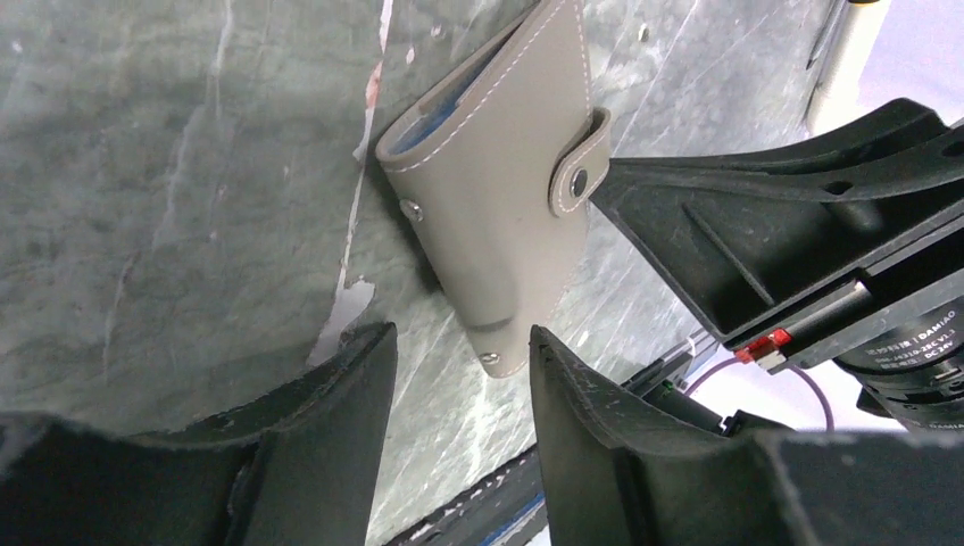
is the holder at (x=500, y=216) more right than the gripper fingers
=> Yes
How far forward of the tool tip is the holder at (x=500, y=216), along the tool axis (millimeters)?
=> Approximately 19 millimeters
